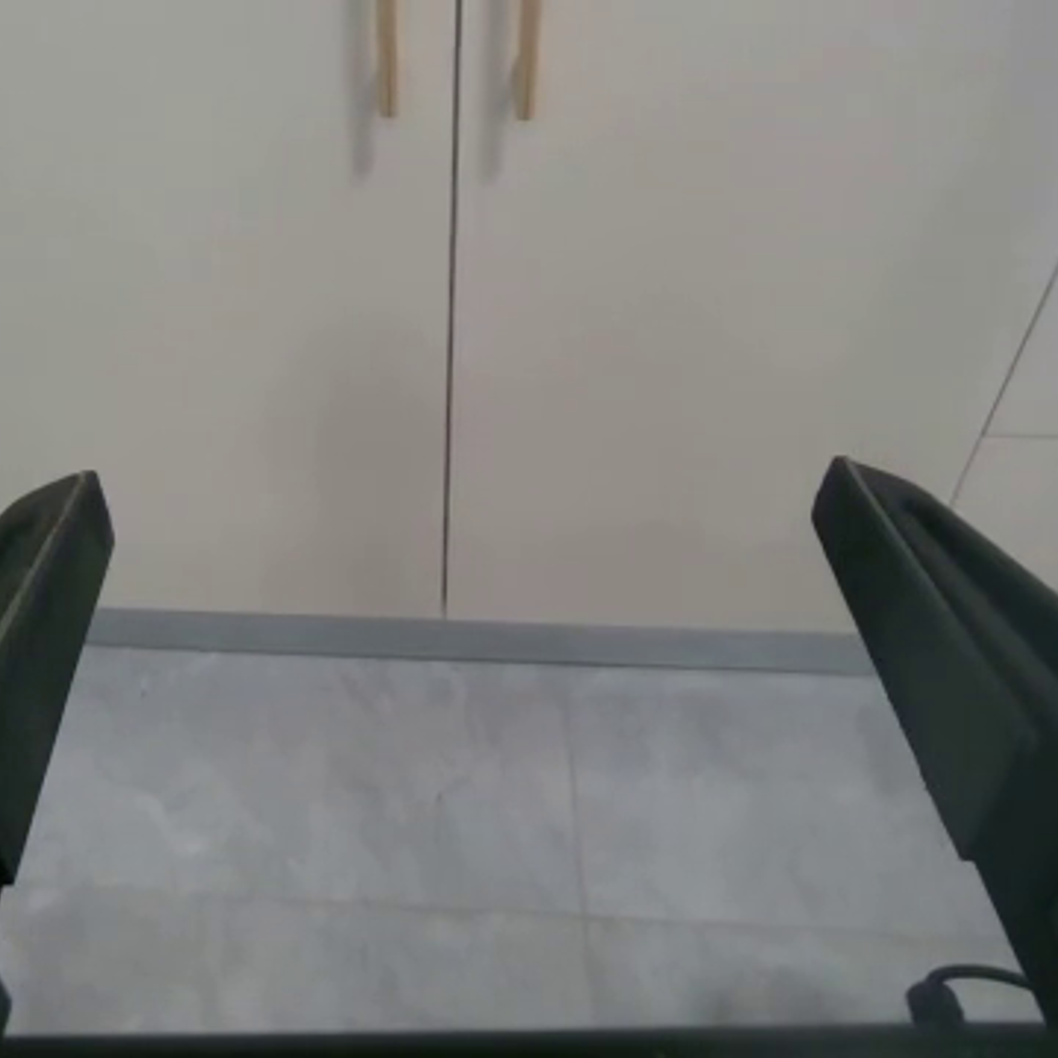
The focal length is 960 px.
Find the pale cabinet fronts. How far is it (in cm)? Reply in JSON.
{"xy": [724, 295], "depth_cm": 67.2}
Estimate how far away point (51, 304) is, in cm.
71.0
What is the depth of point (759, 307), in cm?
67.5
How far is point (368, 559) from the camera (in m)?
0.870
